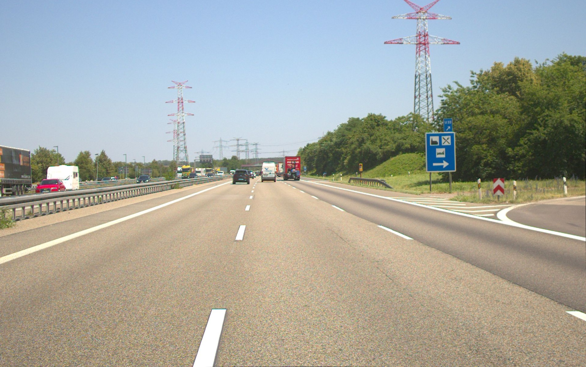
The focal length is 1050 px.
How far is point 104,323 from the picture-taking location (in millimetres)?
10208

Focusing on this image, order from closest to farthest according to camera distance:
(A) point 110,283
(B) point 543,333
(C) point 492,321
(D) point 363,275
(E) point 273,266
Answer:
(B) point 543,333
(C) point 492,321
(A) point 110,283
(D) point 363,275
(E) point 273,266

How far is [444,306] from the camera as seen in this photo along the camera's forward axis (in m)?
11.7

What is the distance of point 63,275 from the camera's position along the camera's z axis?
48.4 ft

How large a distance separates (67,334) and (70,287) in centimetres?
396

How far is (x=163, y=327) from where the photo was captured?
10.0m

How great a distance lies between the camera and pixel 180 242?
21399 millimetres

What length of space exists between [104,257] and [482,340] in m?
9.62

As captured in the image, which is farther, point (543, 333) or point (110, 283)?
point (110, 283)

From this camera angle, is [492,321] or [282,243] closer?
[492,321]

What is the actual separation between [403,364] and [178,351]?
6.21ft

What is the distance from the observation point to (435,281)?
14.4 meters

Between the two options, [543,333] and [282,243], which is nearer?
[543,333]

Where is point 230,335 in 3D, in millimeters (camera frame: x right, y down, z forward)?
(-554, 1405, 9531)

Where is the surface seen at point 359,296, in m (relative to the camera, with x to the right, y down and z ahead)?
(0.82, 1.40, 12.61)

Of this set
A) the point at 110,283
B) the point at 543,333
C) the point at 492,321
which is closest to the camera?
the point at 543,333

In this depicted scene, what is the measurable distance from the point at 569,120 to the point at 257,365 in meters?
73.6

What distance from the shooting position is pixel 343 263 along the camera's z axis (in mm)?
17035

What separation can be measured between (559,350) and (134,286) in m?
6.29

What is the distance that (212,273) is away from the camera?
15228 mm

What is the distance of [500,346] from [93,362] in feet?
11.6

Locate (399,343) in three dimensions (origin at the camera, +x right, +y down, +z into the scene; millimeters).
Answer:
(954, 1433, 9247)

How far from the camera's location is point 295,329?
9.93 m
